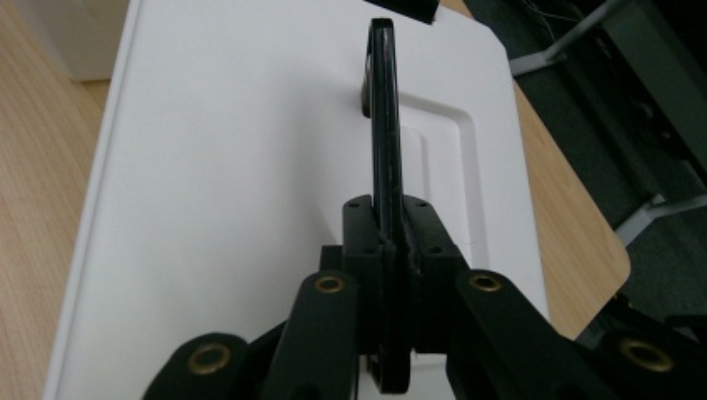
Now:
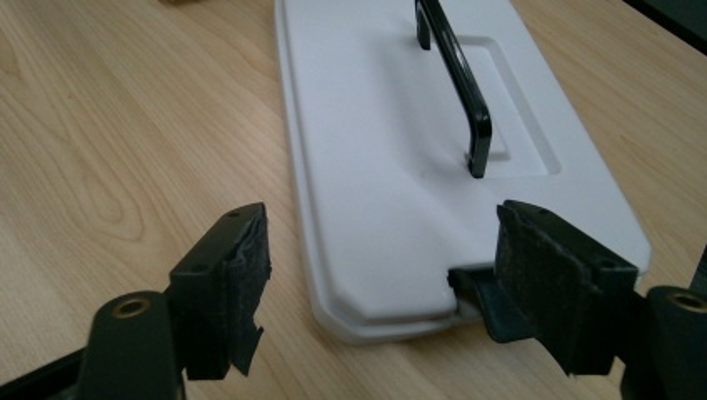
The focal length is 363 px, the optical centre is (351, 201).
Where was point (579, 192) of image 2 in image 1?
hidden
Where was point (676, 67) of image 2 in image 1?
[569, 225]
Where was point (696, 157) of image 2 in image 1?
hidden
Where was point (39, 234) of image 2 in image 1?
out of view
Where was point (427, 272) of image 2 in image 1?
out of view
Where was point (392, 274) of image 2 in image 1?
out of view
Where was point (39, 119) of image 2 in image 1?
out of view
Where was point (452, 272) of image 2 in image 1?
out of view
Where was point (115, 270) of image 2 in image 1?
out of view
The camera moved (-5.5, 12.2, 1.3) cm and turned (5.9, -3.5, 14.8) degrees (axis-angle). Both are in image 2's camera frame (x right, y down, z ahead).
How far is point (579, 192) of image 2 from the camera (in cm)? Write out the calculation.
Match in image 1: hidden, so can't triangulate
Depth: about 19.1 cm
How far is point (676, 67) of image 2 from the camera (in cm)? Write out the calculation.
Match in image 1: (569, 225)
Lens distortion: small
Corrected for the turn = (569, 225) rotated by (-5.9, 3.5, -14.8) degrees = (605, 202)
Disparity in y = 202 - 67 = 135 px
Pixels from centre = 202 - 201 = 1 px
Depth = (focal length * move down - pixels from centre * move ahead) / disparity = (363 * 12.2 - 1 * 1.3) / 135 = (4428.6 - 1.3) / 135 = 4427.3 / 135 = 32.8 cm
